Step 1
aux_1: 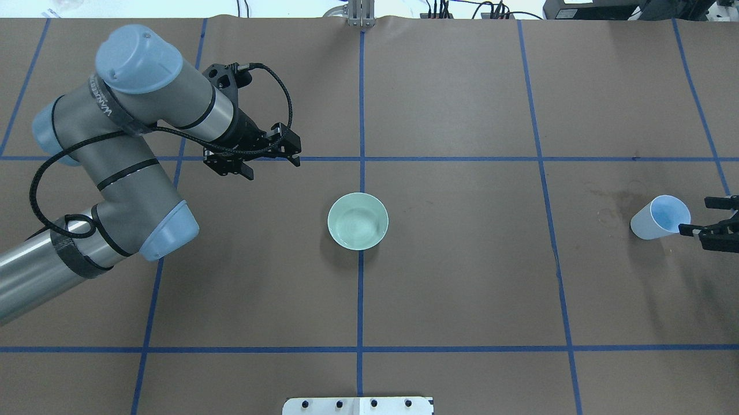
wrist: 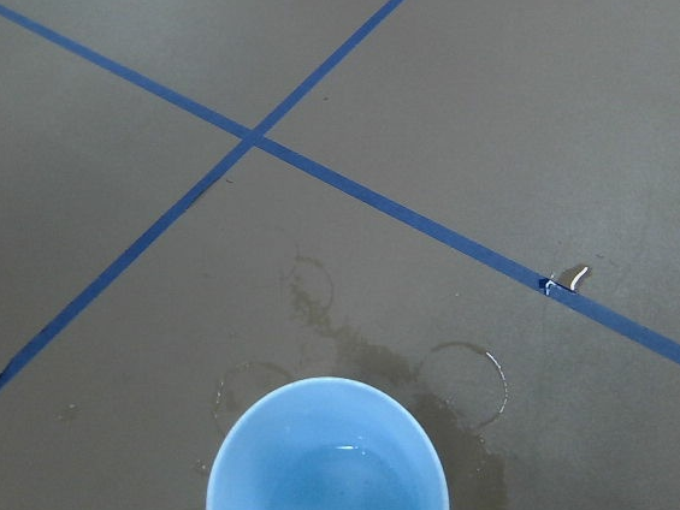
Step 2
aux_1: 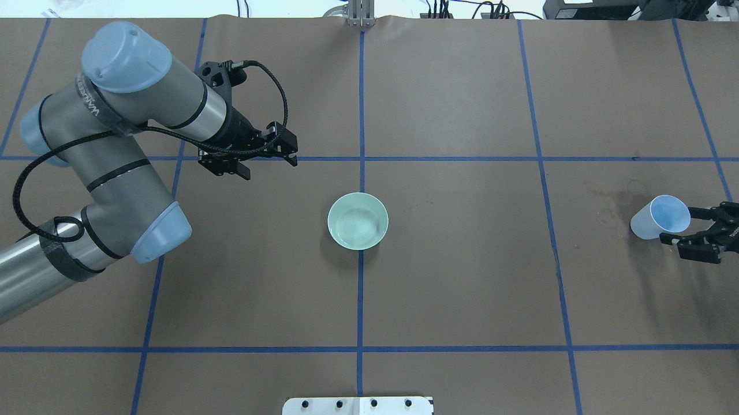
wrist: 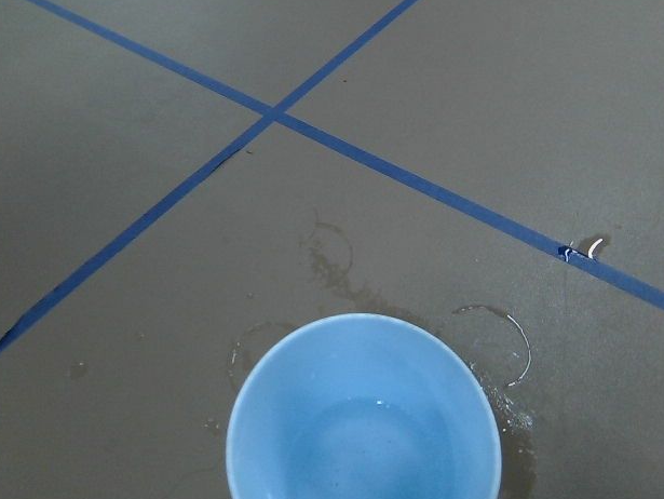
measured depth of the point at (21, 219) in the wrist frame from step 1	0.356 m
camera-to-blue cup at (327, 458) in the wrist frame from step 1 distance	0.248 m
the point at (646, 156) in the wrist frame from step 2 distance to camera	0.302 m
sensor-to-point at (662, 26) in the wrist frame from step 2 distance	0.374 m
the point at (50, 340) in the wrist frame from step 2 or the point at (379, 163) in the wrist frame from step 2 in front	the point at (50, 340) in the wrist frame from step 2
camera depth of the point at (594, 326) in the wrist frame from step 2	0.242 m
